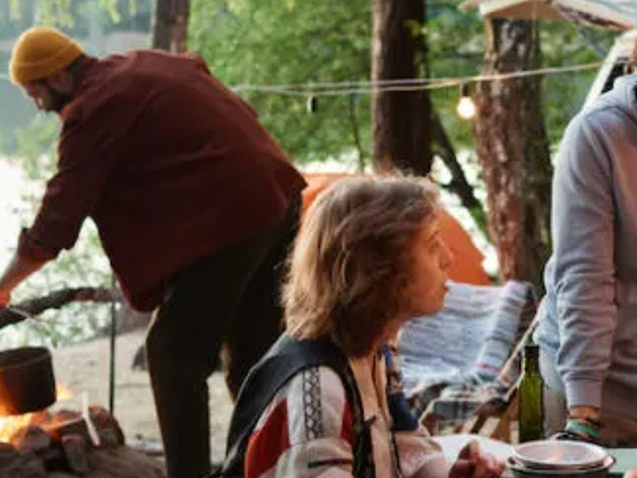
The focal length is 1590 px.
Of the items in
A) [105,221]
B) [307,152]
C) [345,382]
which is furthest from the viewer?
[307,152]

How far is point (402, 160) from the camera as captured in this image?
1131 cm

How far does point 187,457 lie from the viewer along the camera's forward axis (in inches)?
250

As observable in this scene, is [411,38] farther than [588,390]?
Yes

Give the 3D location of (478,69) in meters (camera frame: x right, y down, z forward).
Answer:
(1.97, -2.09, 19.54)

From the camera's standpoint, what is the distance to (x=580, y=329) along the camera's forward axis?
356 cm

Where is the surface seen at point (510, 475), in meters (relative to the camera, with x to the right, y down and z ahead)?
(0.38, 0.47, 3.11)

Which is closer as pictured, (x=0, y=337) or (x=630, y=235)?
(x=630, y=235)

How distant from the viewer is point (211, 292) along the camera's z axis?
6198mm

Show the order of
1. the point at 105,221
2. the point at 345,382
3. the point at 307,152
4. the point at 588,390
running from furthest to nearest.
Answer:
the point at 307,152 → the point at 105,221 → the point at 588,390 → the point at 345,382

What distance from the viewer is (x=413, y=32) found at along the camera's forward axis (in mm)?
11410

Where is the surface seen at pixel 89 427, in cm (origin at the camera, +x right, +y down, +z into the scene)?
(-99, 82, 709)

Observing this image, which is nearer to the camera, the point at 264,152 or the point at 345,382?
the point at 345,382

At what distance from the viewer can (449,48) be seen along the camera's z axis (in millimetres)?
18017

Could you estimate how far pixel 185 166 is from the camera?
20.2 feet

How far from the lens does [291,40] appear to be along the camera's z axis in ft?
64.6

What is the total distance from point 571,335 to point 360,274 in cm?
108

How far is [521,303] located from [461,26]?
38.5 feet

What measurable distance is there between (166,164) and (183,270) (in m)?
0.41

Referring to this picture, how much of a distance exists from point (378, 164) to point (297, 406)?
745 centimetres

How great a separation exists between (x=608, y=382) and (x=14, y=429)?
140 inches

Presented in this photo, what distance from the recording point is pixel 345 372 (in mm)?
2588

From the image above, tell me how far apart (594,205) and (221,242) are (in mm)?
2764
